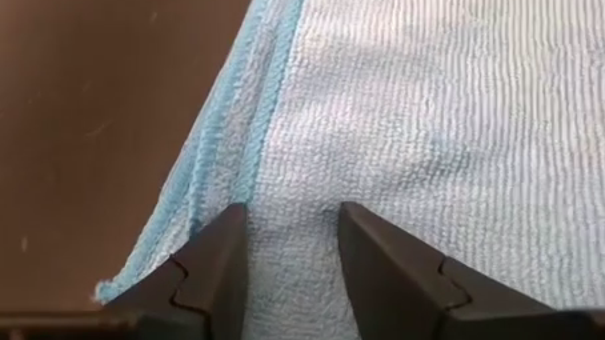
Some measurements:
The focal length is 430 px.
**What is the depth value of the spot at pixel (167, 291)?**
2.4in

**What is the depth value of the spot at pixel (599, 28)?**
5.3in

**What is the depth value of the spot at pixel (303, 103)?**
5.1in

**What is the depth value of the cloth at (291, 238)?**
4.6in

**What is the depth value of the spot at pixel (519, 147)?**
4.9in

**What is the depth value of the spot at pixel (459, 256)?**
4.6in

